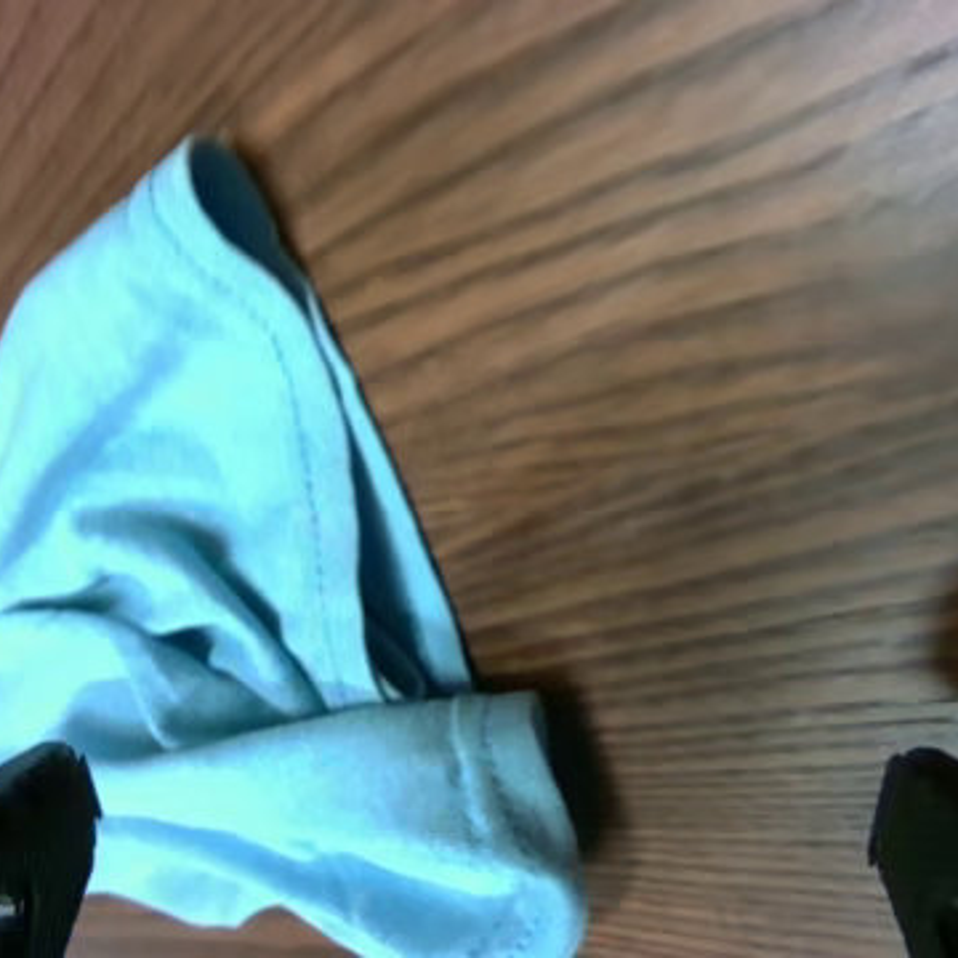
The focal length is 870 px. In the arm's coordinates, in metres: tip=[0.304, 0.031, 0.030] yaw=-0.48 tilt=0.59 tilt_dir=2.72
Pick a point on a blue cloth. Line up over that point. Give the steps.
Blue cloth: at (147, 594)
Spot straight below the gripper: (645, 607)
Offset right in the image: about -0.107 m
Offset up in the image: about -0.031 m
Image right, in the arm's axes = (cos(yaw), sin(yaw)) = (cos(-0.48), sin(-0.48)) = (0.887, -0.462)
Image up, in the arm's axes = (-sin(yaw), cos(yaw)) = (0.462, 0.887)
Move = offset right * image right + offset up * image up = -0.107 * (0.887, -0.462) + (-0.031) * (0.462, 0.887) = (-0.109, 0.022) m
New position = tip + move = (0.304, 0.031) + (-0.109, 0.022) = (0.195, 0.053) m
Distance to move = sqrt((-0.109)^2 + 0.022^2) = 0.111 m
Lined up before the move (within 0.02 m)? 0.111 >= 0.02, so no
